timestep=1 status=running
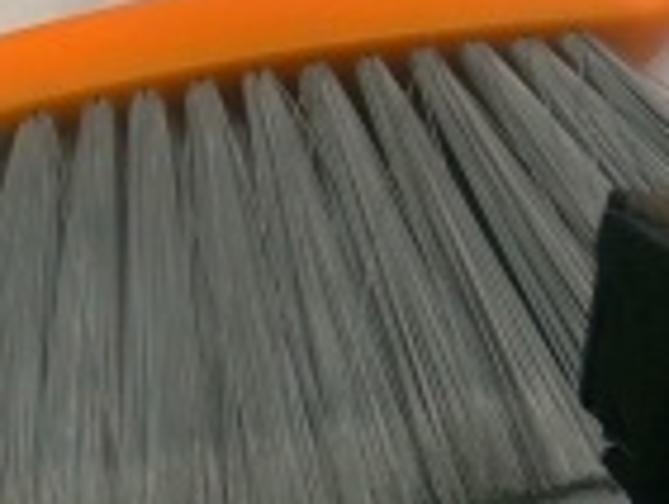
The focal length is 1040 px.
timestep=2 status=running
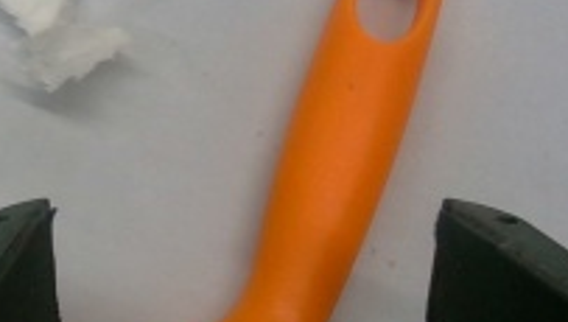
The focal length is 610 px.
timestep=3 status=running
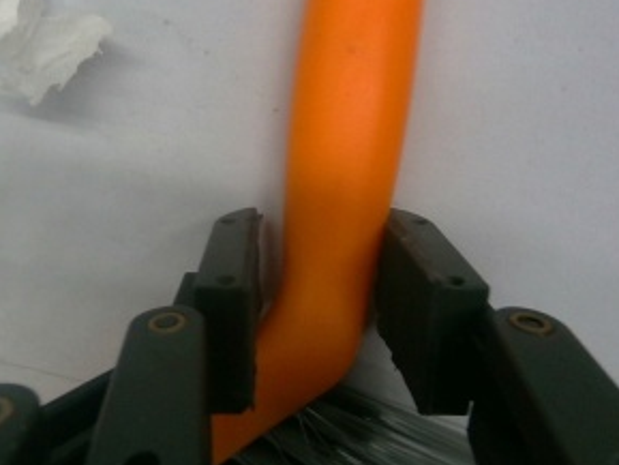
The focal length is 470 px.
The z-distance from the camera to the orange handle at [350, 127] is 3 inches.
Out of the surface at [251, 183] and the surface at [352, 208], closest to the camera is the surface at [352, 208].
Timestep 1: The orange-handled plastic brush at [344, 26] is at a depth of 6 inches.
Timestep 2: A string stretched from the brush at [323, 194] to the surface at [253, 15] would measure 2 inches.
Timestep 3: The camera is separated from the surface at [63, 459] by 2 inches.
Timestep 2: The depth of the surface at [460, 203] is 4 inches.
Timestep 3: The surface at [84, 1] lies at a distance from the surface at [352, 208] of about 3 inches.
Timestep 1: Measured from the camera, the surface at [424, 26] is 6 inches away.
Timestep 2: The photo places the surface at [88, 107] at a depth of 6 inches.
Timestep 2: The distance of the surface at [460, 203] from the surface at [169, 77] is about 3 inches.
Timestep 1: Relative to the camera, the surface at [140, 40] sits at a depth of 6 inches.
